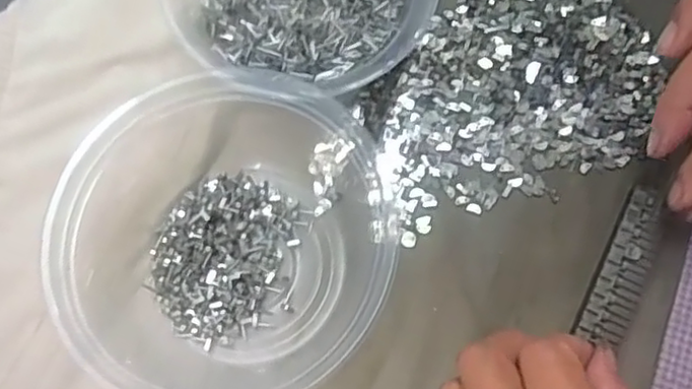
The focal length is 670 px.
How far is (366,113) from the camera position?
0.325 metres

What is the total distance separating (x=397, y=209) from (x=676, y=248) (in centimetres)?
12.0

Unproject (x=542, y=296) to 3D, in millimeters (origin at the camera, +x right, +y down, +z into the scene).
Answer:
(86, 44, 294)

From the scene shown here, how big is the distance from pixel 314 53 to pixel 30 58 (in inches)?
6.01

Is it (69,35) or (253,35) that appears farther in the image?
(69,35)

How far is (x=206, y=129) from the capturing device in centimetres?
31.4

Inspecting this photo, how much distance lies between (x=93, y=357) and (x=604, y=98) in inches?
9.82

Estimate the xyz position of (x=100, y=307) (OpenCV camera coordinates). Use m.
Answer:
(-0.108, 0.050, 0.288)

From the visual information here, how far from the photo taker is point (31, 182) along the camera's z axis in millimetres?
321

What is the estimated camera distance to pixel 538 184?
309 millimetres

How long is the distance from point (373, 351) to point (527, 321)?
6.8cm

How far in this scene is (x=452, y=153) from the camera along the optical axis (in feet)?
1.023

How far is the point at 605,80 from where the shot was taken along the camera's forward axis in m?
0.319

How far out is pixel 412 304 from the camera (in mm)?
290

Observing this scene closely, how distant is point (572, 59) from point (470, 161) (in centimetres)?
6.9

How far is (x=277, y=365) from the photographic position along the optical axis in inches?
11.12

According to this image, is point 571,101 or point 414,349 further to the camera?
point 571,101

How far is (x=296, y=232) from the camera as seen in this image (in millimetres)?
305

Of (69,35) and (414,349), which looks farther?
(69,35)

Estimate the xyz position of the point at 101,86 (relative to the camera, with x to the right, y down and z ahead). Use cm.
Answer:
(-12.4, -5.4, 33.4)

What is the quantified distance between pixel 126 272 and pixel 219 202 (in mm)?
53
